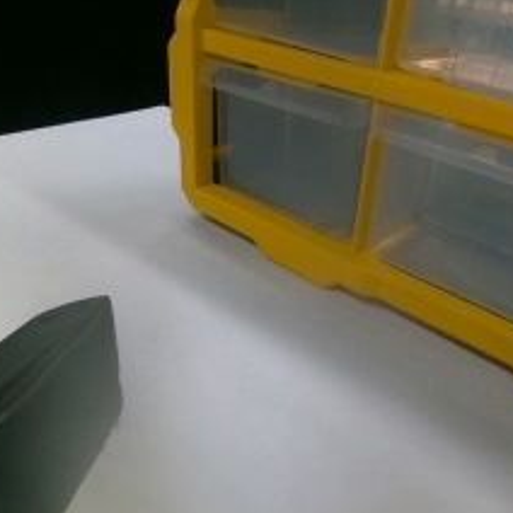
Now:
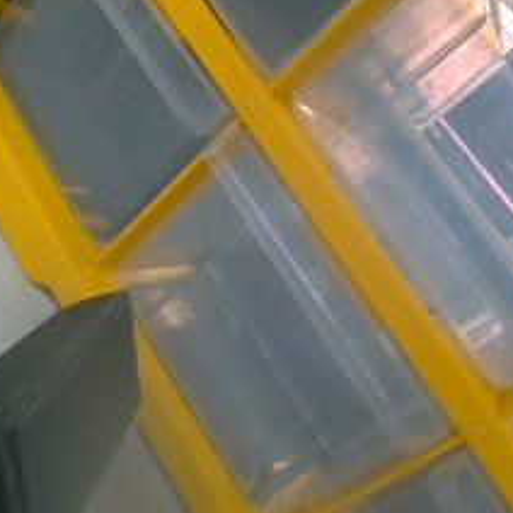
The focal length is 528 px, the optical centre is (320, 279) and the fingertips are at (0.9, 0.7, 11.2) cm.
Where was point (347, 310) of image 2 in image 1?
out of view
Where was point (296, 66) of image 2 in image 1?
[386, 42]
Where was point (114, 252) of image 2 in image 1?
[359, 238]
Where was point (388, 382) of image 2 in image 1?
out of view
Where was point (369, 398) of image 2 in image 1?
out of view
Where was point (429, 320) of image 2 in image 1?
out of view
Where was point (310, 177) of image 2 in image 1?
[449, 100]
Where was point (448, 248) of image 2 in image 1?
out of view
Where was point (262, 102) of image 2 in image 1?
[383, 79]
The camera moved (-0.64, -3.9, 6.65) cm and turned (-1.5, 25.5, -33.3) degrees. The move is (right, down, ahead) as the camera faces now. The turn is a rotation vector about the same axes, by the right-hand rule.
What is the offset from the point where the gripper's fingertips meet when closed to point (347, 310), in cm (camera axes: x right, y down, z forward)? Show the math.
Same point in image 1: out of view, so can't triangulate
Depth by eye ≈ 16.1 cm
Right of the camera = (x - centre x) · depth / focal length = (347 - 320) · 16.1 / 528 = 0.8 cm
Down from the camera = (y - centre y) · depth / focal length = (310 - 279) · 16.1 / 528 = 0.9 cm
From the fingertips = (right, down, depth) - fingertips = (0.8, 0.9, 16.1) - (0.9, 0.7, 11.2) = (-0.1, 0.2, 4.9) cm
Would the fingertips close on that exact spot? no
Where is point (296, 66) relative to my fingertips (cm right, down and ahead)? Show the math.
Same point in image 1: (386, 42)
Lens distortion: small
Without the rotation = (386, 42) rotated by (1.5, -25.5, 33.3) degrees = (286, 37)
Parallax in y = 37 - 66 = -29 px
Pixels from centre = 37 - 279 = -242 px
Depth = (focal length · move down - pixels from centre · move ahead) / parallax = (528 · (-3.9) - (-242) · 6.65) / (-29) = (-2059.2 - (-1609.3)) / (-29) = -449.9 / (-29) = 15.5 cm
Right of the camera = (x - centre x) · depth / focal length = (296 - 320) · 15.5 / 528 = -0.7 cm
Down from the camera = (y - centre y) · depth / focal length = (66 - 279) · 15.5 / 528 = -6.3 cm
From the fingertips = (right, down, depth) - fingertips = (-0.7, -6.3, 15.5) - (0.9, 0.7, 11.2) = (-1.6, -7.0, 4.3) cm
Would the fingertips close on that exact spot? no
